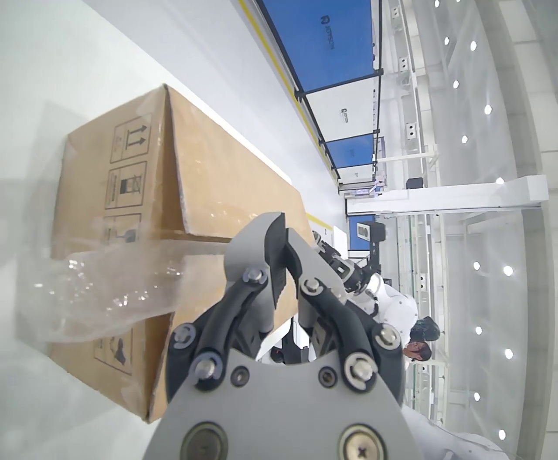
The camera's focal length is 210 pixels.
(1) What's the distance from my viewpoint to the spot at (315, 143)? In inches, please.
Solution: Approximately 145.9 inches.
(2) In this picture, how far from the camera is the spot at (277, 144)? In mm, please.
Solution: Approximately 2243 millimeters.
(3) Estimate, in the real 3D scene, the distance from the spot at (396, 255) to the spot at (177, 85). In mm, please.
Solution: Approximately 7224 millimeters.
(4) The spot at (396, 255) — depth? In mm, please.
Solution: Approximately 6479 millimeters.
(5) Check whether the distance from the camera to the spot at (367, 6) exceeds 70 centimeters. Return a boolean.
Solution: True
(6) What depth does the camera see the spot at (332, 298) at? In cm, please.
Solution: Approximately 8.1 centimeters.
